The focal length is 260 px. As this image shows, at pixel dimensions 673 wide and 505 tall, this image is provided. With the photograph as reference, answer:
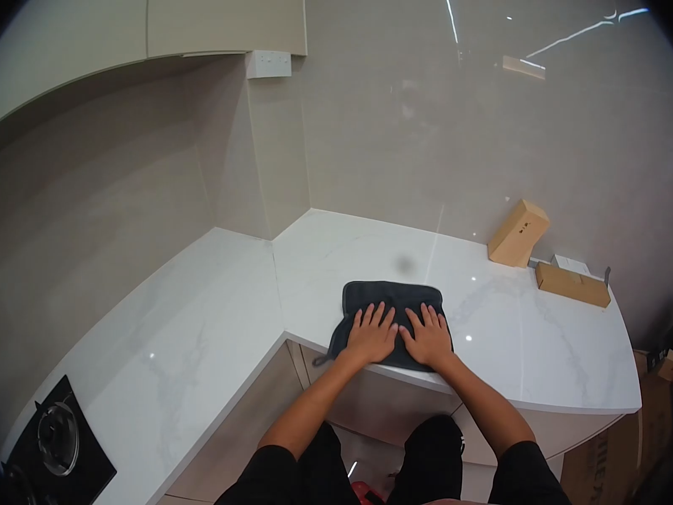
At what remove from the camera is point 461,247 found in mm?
833

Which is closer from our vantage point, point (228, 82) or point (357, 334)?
point (357, 334)

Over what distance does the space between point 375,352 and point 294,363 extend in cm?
33.5

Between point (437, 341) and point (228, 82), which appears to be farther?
point (228, 82)

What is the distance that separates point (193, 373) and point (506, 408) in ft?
2.064

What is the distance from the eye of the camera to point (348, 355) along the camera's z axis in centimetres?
48.1

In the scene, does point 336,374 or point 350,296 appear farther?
point 350,296

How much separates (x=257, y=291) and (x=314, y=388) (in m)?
0.367

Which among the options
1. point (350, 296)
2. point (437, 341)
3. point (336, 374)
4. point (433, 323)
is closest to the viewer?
point (336, 374)

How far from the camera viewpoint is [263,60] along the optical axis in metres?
0.574

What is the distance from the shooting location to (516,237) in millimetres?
683

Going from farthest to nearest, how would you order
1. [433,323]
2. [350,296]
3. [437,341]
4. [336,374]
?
[350,296]
[433,323]
[437,341]
[336,374]

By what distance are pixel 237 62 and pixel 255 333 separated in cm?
75.3

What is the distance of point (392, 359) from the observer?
50.7cm

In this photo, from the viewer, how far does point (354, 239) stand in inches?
35.30

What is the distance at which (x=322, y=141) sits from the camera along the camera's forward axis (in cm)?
105.6

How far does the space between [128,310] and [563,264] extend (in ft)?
4.829

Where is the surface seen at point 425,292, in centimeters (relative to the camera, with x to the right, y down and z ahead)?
(24.1, 10.9, 66.7)

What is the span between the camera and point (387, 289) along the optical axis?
680 mm

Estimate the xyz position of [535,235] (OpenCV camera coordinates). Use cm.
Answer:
(63.6, -5.4, 65.0)

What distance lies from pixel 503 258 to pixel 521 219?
0.152 m

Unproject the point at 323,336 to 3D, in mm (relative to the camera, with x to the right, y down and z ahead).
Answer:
(-30, 191, 570)

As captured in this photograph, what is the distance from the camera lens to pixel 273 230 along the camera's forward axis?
0.902m
